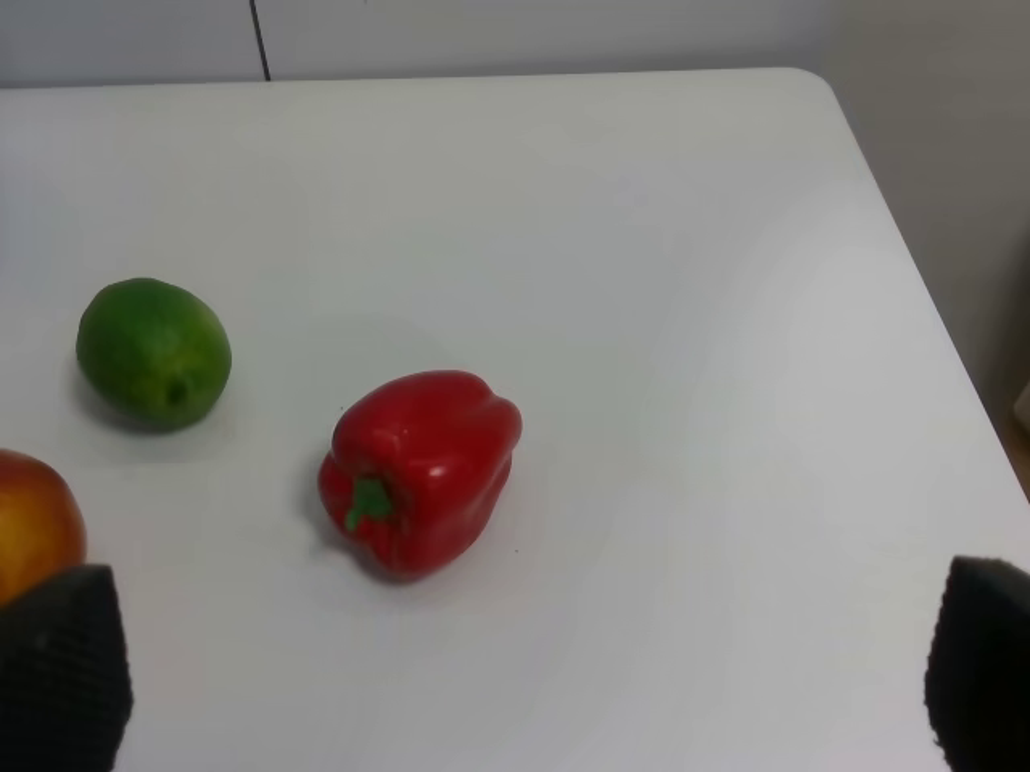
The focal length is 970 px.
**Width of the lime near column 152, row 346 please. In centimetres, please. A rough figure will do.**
about 7 centimetres

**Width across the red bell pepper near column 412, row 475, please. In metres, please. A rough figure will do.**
about 0.07 metres

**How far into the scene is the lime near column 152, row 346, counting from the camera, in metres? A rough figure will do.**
about 0.42 metres

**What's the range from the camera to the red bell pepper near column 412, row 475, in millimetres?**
about 371 millimetres

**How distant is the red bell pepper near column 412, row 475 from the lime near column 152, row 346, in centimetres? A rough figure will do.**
about 14 centimetres

